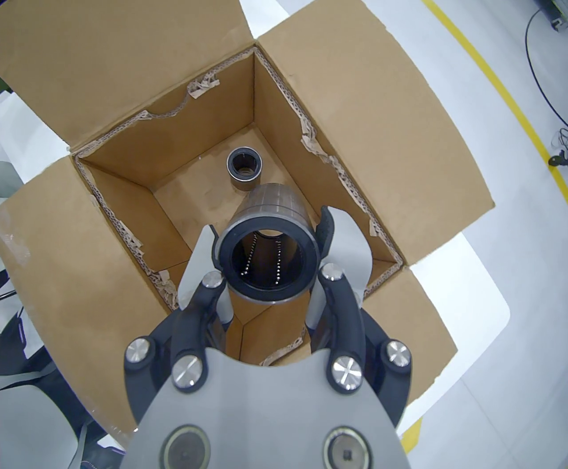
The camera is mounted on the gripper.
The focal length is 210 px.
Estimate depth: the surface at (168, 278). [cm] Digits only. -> 22.1
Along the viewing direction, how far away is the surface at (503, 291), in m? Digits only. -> 1.126
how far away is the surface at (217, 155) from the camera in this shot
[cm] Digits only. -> 36.4
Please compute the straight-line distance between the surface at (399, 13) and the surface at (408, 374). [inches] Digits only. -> 73.4
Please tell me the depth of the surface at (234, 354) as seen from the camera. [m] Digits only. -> 0.270
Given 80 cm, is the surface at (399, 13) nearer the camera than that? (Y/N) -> N
